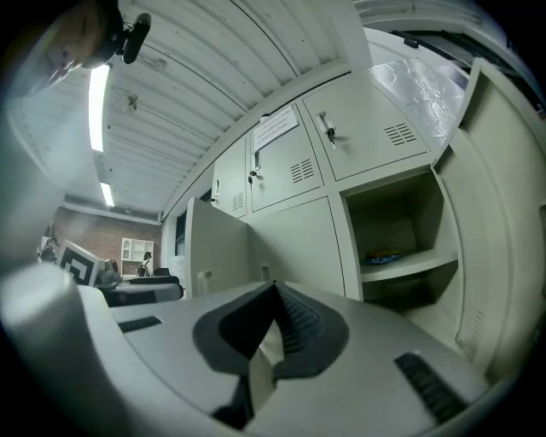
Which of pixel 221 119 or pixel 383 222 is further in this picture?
pixel 221 119

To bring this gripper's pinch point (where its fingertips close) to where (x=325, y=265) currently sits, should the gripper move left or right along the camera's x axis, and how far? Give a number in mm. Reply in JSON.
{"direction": "right", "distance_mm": 128}

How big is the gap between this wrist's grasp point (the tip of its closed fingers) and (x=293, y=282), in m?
0.252

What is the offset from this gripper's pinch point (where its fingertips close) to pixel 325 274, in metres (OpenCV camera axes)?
(0.128, 0.080, 0.171)

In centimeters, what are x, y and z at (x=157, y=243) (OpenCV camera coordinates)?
(-405.9, 88.1, 350.8)

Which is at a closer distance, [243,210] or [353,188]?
[353,188]

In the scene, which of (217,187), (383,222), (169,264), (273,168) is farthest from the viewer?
(169,264)

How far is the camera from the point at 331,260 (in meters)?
0.277

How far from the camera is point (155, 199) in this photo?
9.323 ft

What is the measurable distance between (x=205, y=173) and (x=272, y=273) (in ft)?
7.441

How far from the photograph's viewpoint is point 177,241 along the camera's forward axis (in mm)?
3431

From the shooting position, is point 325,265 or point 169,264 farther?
point 169,264

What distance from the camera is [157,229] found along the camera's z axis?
143.88 inches

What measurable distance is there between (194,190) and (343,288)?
2.997 meters

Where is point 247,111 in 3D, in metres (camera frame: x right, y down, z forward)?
(-0.344, -1.387, 1.366)

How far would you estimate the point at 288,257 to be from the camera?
34.3 centimetres

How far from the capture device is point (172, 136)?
1.413 meters

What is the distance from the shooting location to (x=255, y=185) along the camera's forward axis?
478 mm

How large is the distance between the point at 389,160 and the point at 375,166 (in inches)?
1.46

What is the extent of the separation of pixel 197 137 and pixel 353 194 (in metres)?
2.202

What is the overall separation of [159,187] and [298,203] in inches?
141.45

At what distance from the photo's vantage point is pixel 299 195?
35.7 centimetres

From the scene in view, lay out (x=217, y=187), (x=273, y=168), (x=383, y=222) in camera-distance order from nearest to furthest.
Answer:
(x=273, y=168)
(x=383, y=222)
(x=217, y=187)

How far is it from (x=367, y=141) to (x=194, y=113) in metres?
1.953

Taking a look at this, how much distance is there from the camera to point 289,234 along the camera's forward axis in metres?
0.355

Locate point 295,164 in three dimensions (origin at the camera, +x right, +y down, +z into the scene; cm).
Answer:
(6.7, -17.0, 38.4)

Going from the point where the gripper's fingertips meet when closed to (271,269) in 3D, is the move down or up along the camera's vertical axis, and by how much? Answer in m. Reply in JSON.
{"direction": "down", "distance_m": 0.100}
